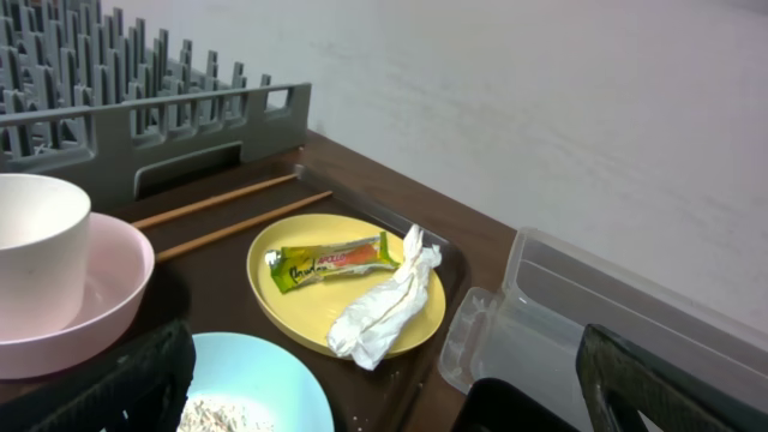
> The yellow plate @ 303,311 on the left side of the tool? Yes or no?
yes
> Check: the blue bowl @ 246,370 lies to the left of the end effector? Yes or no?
yes
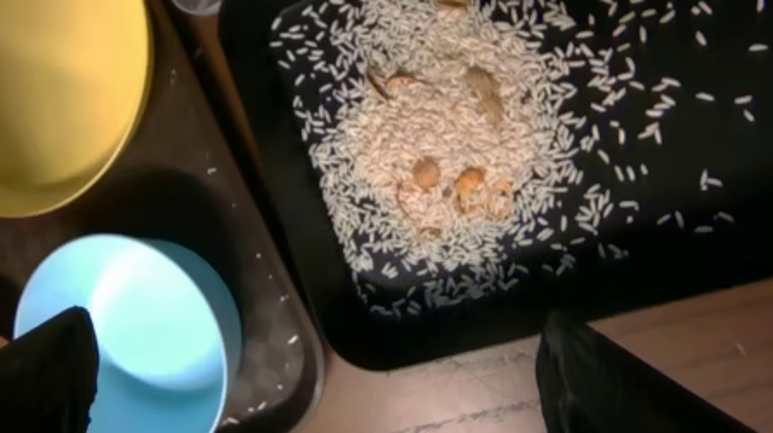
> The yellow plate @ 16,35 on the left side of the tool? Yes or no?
yes
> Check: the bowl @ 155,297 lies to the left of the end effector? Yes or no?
yes
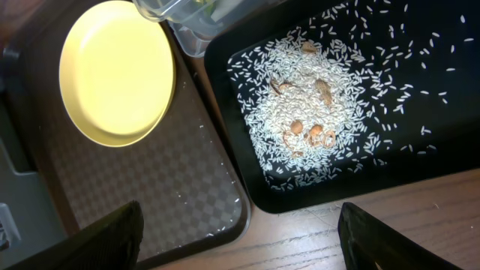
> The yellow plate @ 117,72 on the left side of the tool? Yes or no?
yes
